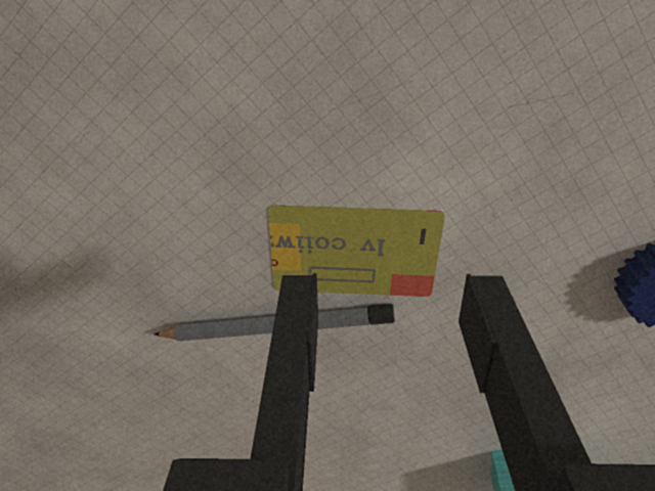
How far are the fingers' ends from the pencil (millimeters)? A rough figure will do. Approximately 155 mm.
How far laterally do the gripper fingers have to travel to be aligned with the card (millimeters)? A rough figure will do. Left by 3 mm.
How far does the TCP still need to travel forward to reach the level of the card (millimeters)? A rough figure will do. Approximately 108 mm.
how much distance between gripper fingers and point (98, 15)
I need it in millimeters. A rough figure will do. Approximately 162 mm.
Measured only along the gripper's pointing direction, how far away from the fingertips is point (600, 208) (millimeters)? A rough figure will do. Approximately 104 mm.
